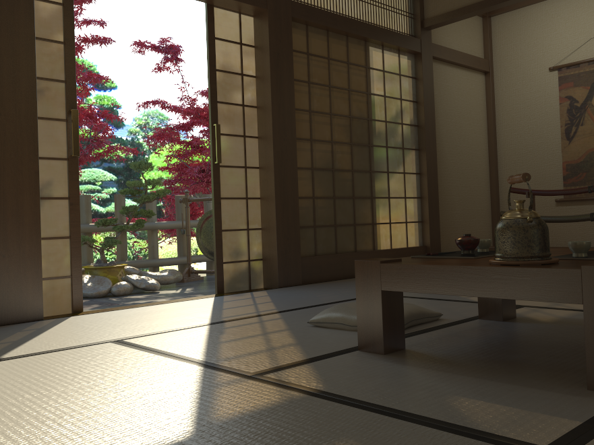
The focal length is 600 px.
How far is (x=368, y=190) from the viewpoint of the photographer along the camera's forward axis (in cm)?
563

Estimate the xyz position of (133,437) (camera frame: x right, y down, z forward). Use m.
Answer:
(-0.39, 0.52, 1.46)

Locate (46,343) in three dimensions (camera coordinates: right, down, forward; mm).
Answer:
(-1135, 550, 2765)

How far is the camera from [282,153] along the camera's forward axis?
4806 mm

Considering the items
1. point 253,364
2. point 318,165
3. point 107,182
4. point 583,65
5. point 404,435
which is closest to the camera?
point 404,435

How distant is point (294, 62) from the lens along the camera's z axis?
505 centimetres

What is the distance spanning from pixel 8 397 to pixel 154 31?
10.00 m

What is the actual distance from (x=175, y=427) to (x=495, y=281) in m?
1.04

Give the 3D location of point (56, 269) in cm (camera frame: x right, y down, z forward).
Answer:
(-151, 29, 380)

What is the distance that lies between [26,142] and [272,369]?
2.28 metres

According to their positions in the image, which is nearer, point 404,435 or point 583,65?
point 404,435

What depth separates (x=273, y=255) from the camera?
4.77 m

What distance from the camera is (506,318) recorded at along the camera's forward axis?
9.25 ft

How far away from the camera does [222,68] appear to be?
4682 millimetres

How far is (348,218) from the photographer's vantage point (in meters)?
5.44

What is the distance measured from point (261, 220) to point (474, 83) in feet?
11.6

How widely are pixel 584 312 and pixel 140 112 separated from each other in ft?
32.9

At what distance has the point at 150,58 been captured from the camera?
1084 centimetres

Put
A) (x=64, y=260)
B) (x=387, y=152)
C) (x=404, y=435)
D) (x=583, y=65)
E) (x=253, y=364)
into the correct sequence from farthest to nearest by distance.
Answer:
1. (x=583, y=65)
2. (x=387, y=152)
3. (x=64, y=260)
4. (x=253, y=364)
5. (x=404, y=435)

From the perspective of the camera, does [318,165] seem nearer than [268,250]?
No

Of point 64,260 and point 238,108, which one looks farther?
point 238,108

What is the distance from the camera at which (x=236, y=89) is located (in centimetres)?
477

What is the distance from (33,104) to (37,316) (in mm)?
1238
